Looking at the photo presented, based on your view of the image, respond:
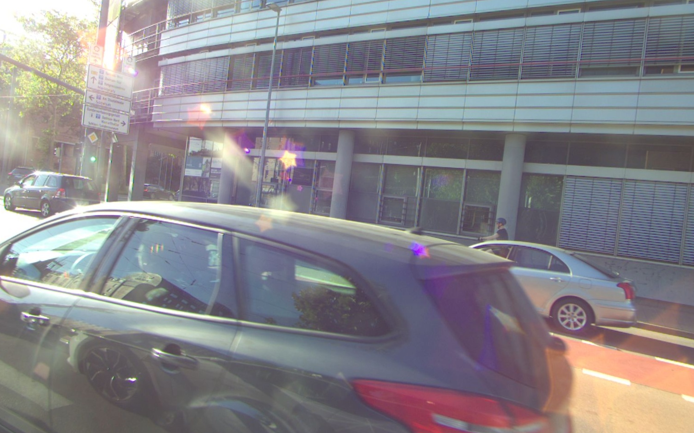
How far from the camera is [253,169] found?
21.3 meters

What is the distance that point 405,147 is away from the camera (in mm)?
16471

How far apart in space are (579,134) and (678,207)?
10.4ft

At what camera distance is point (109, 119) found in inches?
865

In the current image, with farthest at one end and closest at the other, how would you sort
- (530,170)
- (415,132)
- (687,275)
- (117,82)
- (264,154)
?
(117,82)
(264,154)
(415,132)
(530,170)
(687,275)

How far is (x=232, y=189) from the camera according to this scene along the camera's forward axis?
788 inches

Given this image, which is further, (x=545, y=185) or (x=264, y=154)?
(x=264, y=154)

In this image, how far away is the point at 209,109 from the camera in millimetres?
19814

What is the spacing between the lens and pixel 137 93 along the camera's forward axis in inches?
936

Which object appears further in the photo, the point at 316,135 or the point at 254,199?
the point at 254,199

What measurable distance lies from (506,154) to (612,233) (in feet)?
12.1

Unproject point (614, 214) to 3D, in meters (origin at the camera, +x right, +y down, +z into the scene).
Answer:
(7.66, -0.05, 13.23)

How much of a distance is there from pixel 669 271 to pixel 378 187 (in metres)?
9.19

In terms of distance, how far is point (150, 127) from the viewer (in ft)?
84.5

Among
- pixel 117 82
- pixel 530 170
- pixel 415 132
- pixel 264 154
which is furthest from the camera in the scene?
pixel 117 82

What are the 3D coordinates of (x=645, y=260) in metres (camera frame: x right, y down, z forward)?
(8.29, 1.18, 12.88)

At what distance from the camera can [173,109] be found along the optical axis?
21421mm

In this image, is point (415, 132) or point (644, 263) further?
point (415, 132)

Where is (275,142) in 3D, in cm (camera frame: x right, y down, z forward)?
(-312, -309, 1948)

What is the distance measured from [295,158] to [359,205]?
344cm

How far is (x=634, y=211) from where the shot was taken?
1306 centimetres

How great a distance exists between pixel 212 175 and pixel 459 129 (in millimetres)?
13630

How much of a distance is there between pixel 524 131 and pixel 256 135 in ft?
37.8
